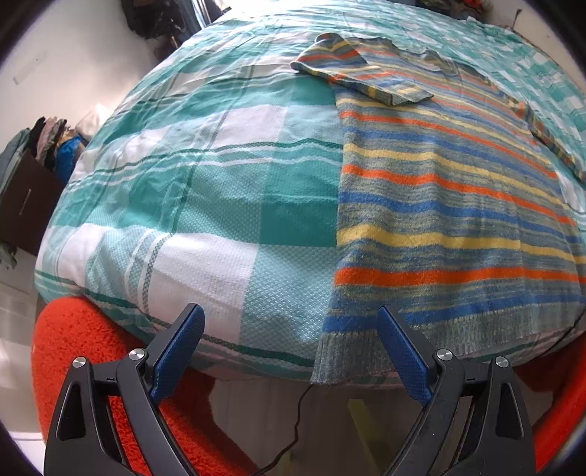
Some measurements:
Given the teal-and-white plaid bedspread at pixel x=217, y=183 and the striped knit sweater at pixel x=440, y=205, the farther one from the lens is the teal-and-white plaid bedspread.
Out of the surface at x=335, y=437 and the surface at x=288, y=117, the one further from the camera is the surface at x=335, y=437.
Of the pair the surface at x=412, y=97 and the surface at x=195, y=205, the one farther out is the surface at x=412, y=97.
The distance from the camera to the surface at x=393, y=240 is 5.6 inches.
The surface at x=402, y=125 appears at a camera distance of 7.7 inches.
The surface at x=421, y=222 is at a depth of 5.8 inches.
